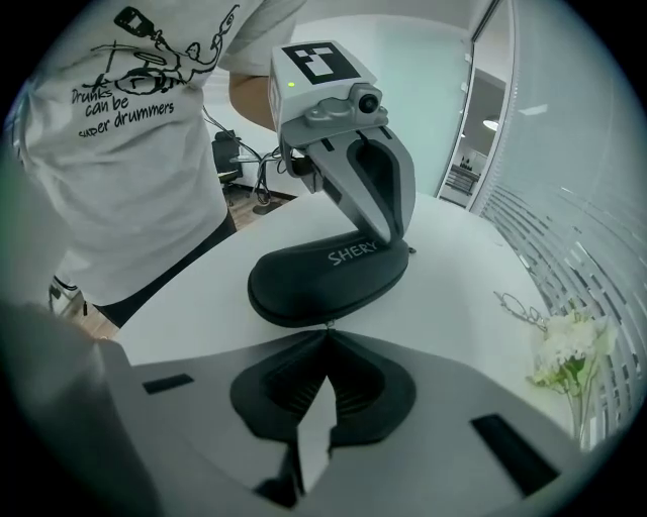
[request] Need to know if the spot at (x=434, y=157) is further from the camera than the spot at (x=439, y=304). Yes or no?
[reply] Yes
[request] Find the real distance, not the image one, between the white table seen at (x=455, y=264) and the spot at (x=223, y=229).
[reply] 0.495 m
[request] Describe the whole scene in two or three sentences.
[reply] A gripper device with a small camera and a black-and-white square marker on top is over a dark case on a white table. A person in a white T-shirt with a printed drawing stands on the left, and pale flowers are on the right. An office-style chair and some cables can be seen in the background.
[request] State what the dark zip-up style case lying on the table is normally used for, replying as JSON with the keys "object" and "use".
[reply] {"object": "dark hard case", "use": "storing and protecting a small item such as a pair of glasses"}
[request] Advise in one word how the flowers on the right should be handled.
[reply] Gently
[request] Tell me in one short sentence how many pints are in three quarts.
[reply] There are six pints in three quarts.
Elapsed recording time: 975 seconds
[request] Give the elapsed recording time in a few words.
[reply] 975 seconds
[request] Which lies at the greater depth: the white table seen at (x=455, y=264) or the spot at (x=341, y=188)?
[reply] The white table seen at (x=455, y=264)
